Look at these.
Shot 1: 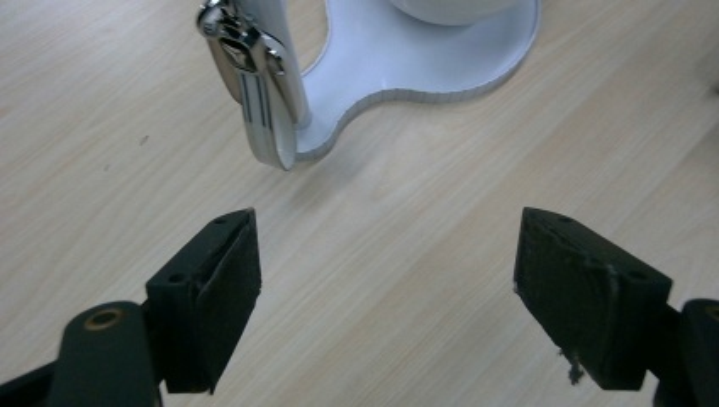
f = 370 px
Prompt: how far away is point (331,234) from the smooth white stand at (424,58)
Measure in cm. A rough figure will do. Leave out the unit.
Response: 15

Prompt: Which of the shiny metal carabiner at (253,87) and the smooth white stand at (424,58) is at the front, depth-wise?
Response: shiny metal carabiner

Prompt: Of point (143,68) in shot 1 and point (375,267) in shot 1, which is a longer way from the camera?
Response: point (143,68) in shot 1

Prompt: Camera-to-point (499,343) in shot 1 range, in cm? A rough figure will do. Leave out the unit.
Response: 24

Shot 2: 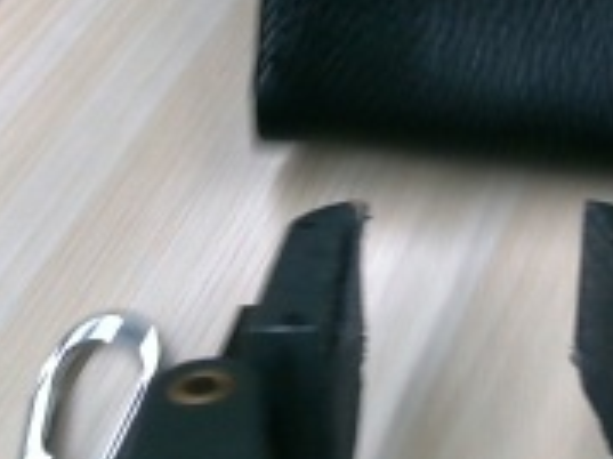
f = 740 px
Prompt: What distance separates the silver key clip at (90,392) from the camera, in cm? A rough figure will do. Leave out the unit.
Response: 15

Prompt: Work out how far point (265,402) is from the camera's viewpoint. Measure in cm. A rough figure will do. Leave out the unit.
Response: 8

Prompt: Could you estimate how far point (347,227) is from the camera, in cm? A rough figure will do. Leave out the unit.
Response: 10

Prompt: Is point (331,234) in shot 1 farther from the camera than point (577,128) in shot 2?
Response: Yes

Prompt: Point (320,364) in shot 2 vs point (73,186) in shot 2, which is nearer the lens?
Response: point (320,364) in shot 2

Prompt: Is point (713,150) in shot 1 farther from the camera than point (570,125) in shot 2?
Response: Yes

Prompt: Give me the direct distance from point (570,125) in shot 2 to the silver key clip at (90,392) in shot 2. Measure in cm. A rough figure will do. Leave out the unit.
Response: 10

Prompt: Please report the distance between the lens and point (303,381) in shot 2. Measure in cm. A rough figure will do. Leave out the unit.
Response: 8

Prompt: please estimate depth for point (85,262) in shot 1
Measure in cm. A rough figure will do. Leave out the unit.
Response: 25

